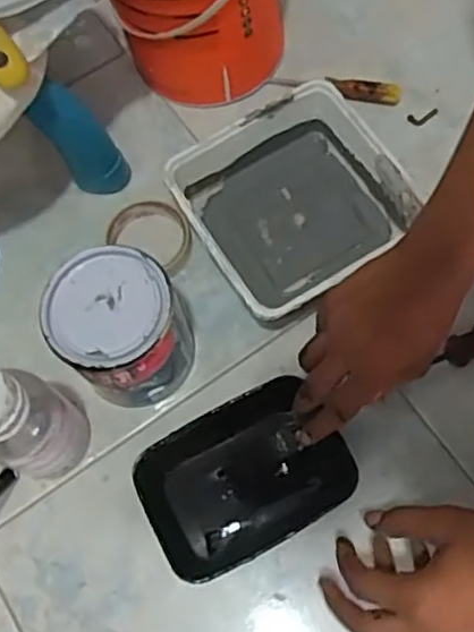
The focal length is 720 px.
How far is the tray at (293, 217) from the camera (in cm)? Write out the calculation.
Edge pixels: (208, 253), (380, 140)
True size ≈ 20.5 cm
Size in pixels = √((380 - 208)² + (253 - 140)²) = 206 px
Distance from the camera = focal length × true size / size in pixels = 720 × 20.5 / 206 = 71.7 cm
